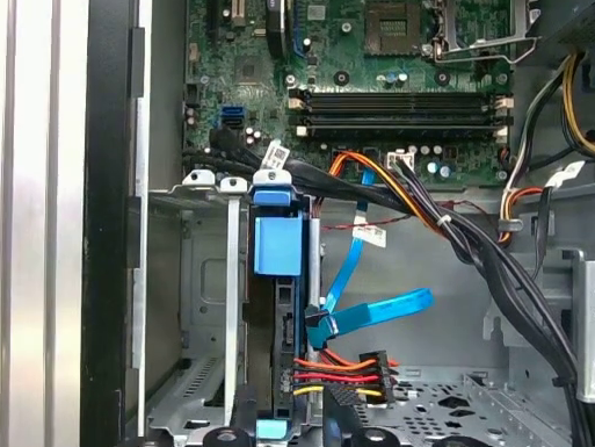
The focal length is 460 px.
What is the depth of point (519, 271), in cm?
26.1
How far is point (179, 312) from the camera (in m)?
0.36
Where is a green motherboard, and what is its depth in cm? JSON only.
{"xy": [356, 1], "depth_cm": 34.8}
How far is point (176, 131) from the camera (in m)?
0.34
